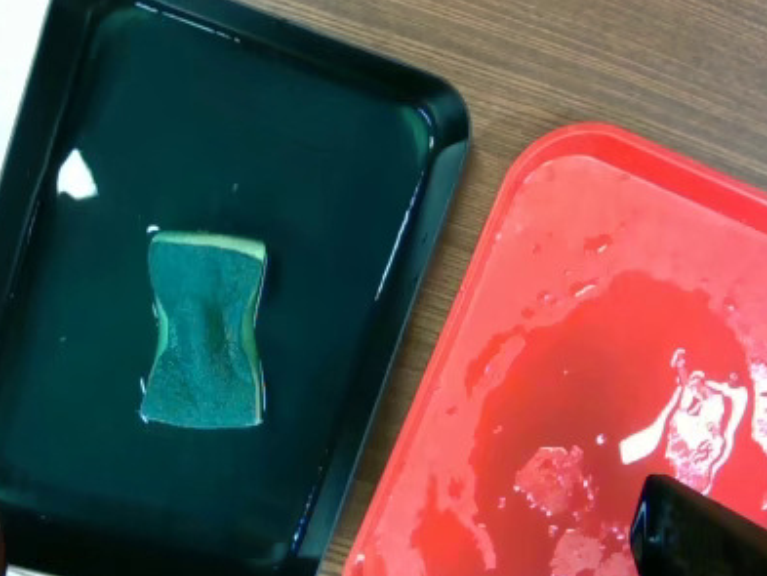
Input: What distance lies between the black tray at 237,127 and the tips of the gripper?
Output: ~9.5 inches
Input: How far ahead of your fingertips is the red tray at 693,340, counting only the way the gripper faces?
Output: ~8.9 inches
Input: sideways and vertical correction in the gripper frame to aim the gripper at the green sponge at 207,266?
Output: left 2.0 inches and down 1.8 inches
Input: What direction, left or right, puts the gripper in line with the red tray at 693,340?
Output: right
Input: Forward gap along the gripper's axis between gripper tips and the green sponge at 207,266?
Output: ~7.4 inches
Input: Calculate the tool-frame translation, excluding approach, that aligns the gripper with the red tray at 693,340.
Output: right 8.1 inches and down 4.2 inches
